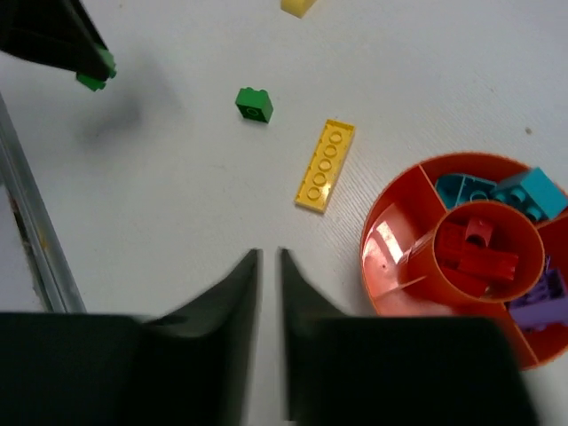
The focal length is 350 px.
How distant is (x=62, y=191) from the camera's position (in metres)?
0.42

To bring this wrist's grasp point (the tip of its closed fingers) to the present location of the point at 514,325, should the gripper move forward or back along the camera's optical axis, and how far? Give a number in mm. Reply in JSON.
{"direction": "forward", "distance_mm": 62}

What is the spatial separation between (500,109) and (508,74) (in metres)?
0.04

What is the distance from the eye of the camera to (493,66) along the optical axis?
0.36 m

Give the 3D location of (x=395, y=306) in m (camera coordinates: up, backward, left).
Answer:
(-0.079, -0.311, -0.100)

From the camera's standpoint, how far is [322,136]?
36.5 centimetres

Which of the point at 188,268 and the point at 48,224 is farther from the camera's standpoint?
the point at 48,224

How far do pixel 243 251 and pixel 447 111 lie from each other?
0.25 metres

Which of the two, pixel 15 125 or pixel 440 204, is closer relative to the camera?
pixel 440 204

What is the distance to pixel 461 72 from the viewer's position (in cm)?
36.2

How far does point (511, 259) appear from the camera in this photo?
214mm

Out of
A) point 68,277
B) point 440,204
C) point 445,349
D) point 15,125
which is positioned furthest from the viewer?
point 15,125

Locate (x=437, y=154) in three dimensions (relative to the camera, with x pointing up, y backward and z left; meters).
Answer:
(0.063, -0.345, -0.152)

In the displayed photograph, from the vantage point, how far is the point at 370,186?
350 mm

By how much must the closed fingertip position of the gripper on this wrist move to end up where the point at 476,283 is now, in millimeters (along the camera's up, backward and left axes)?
(-27, -79, -134)

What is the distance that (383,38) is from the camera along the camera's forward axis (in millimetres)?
388

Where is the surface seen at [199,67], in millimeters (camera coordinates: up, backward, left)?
(185, -426, 105)

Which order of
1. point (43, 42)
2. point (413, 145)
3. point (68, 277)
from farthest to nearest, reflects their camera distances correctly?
1. point (68, 277)
2. point (413, 145)
3. point (43, 42)

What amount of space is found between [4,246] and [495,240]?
504 mm

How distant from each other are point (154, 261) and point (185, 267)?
3.6cm

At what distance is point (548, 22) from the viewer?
35.7cm

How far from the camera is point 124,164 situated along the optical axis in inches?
16.17

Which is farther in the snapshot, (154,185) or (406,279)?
(154,185)

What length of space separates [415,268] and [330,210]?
11.5 centimetres

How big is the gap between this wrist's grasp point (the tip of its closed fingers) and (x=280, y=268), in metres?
0.20

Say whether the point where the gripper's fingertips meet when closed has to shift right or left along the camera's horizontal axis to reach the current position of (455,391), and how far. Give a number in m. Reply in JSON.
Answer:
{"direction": "right", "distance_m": 0.021}

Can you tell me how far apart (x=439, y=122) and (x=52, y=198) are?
45.1 centimetres
